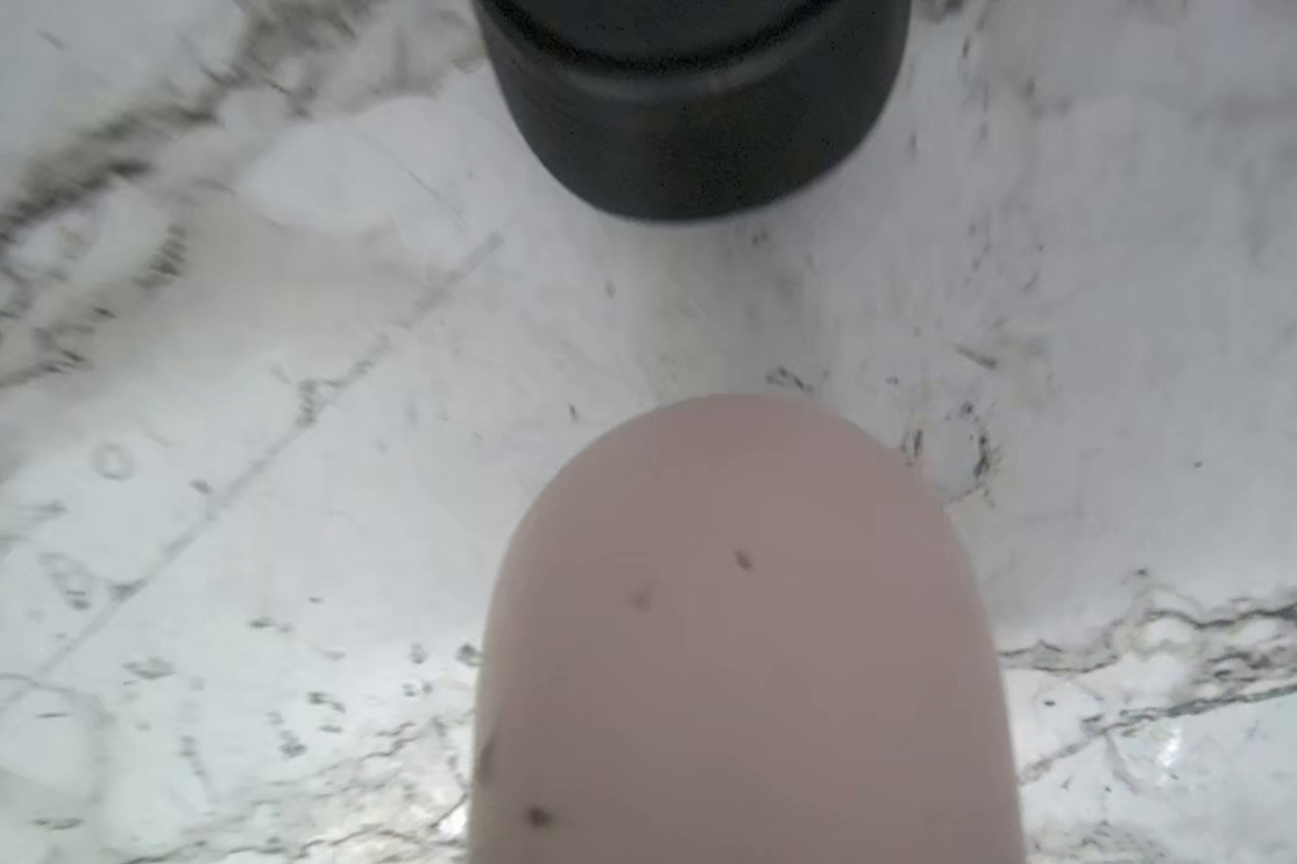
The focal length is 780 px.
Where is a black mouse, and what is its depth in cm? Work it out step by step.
Position in the image: (687, 54)
Endpoints: (486, 46), (904, 46)
Size in the image = 904 - 486 = 418 px
True size ~ 5.4 cm
Depth = focal length * true size / size in the image = 780 * 5.4 / 418 = 10.1 cm
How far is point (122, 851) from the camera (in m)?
0.147
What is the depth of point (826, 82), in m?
0.099
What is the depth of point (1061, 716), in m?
0.143
